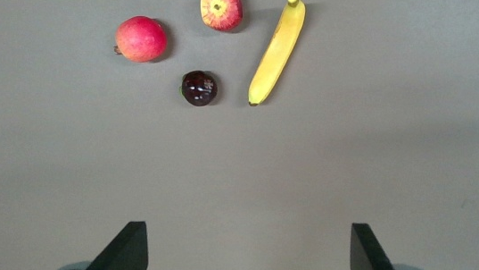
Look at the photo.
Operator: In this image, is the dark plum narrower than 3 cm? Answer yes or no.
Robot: No.
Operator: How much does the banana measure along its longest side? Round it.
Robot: 18 cm.
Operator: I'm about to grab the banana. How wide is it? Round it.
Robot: 4 cm.
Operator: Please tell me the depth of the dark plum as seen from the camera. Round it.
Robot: 57 cm.
